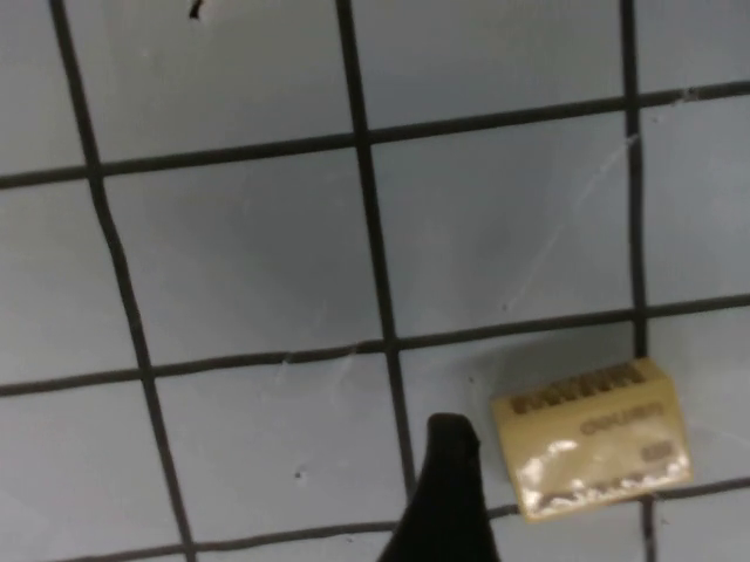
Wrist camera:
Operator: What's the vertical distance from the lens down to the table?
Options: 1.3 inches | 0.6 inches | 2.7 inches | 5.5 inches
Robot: 5.5 inches
